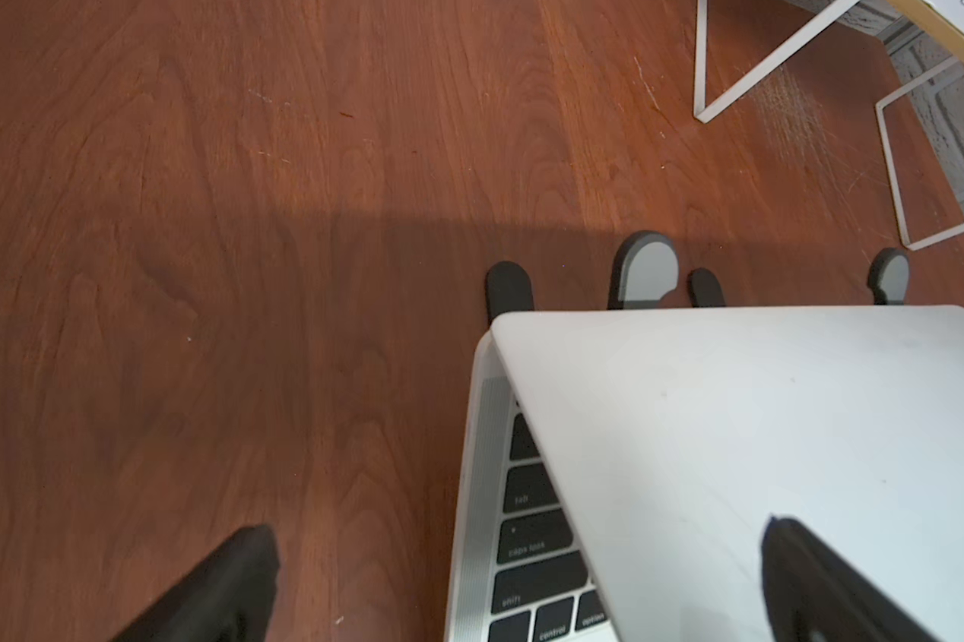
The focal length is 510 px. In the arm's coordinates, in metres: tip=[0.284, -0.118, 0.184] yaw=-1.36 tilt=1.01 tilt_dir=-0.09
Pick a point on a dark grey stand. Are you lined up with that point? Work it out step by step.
Dark grey stand: at (644, 273)
Where the gripper would land if lowered straight down: (359, 533)
Gap right in the image ≈ 0.074 m
Gap up in the image ≈ 0.084 m
Image right, in the arm's axes = (cos(yaw), sin(yaw)) = (cos(-1.36), sin(-1.36)) = (0.209, -0.978)
Image up, in the arm's axes = (-sin(yaw), cos(yaw)) = (0.978, 0.209)
Move = gap right * image right + gap up * image up = 0.074 * (0.209, -0.978) + 0.084 * (0.978, 0.209) = (0.098, -0.055) m
Target = tip + move = (0.284, -0.118) + (0.098, -0.055) = (0.382, -0.173) m
Distance to move = sqrt(0.098^2 + (-0.055)^2) = 0.112 m
Lined up (within 0.02 m)? 0.112 >= 0.02, so no
